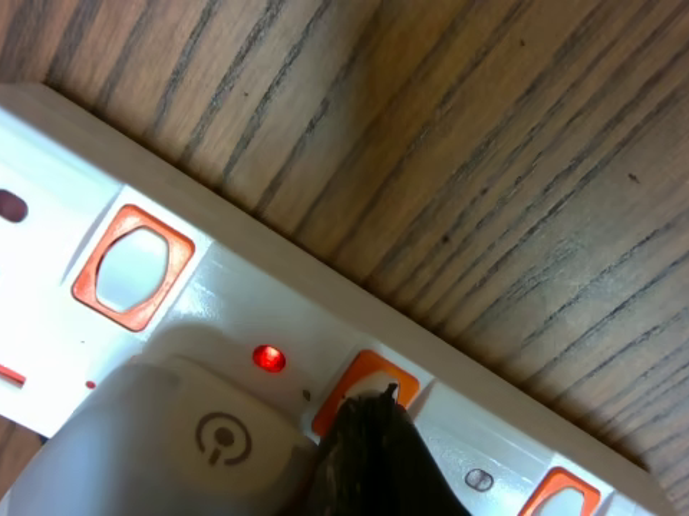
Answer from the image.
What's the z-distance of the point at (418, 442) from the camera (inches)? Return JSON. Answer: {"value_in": 2.9}
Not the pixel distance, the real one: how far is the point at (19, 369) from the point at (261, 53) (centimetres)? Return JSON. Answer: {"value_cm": 8.3}
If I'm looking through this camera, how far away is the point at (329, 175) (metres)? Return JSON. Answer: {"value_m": 0.103}
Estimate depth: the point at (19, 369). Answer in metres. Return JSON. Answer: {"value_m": 0.103}
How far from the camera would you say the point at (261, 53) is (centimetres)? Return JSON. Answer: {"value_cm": 9.4}
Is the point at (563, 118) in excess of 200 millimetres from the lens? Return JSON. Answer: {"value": false}
